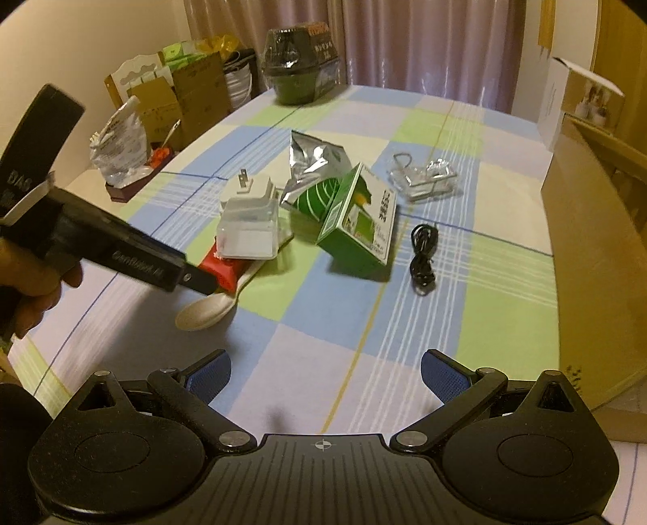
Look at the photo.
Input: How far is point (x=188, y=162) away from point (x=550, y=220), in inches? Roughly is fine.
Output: Approx. 22 inches.
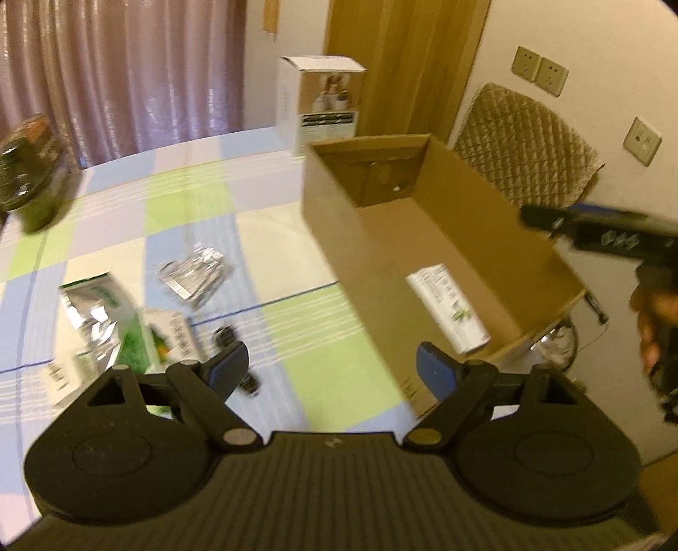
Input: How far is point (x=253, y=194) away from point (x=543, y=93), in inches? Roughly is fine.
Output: Approx. 31 inches.
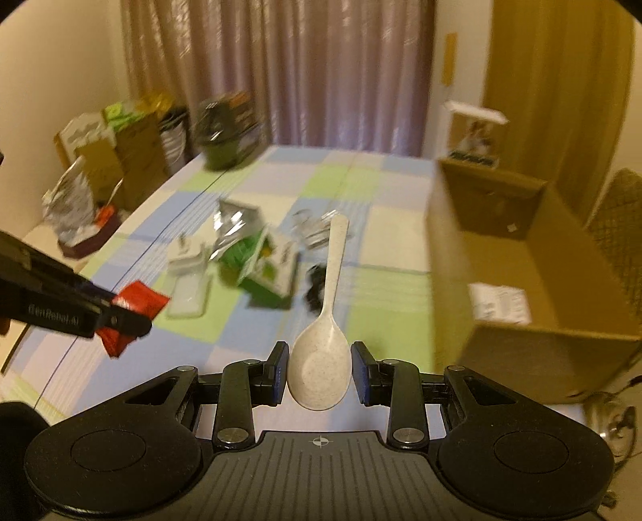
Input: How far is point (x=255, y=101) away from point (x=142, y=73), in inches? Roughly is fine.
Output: Approx. 36 inches.
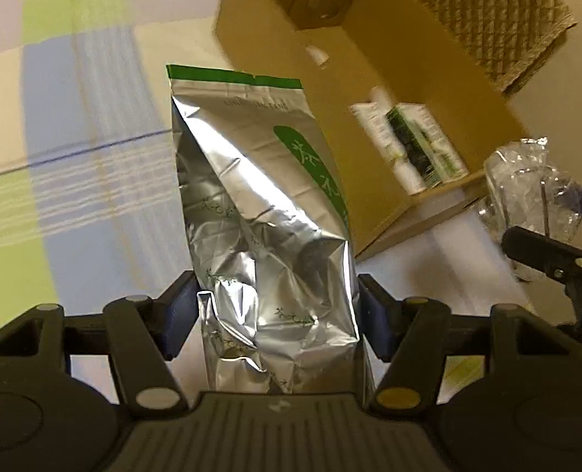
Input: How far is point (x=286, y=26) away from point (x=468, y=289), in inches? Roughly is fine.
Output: Approx. 13 inches.
